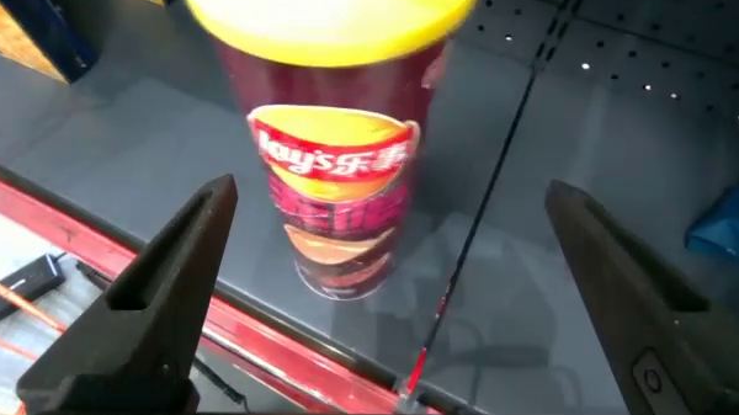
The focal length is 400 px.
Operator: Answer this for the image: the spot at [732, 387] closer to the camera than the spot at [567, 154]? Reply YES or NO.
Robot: YES
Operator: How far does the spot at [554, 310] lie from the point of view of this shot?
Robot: 28.4 cm
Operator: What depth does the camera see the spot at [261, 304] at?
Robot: 28.5 cm
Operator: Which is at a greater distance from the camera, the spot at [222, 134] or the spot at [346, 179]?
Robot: the spot at [222, 134]
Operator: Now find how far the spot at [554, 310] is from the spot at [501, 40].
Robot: 25.9 cm
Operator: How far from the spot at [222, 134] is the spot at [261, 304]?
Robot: 15.9 cm
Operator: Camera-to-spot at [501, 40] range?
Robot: 39.0 cm
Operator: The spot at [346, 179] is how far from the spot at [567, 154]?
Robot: 28.2 cm
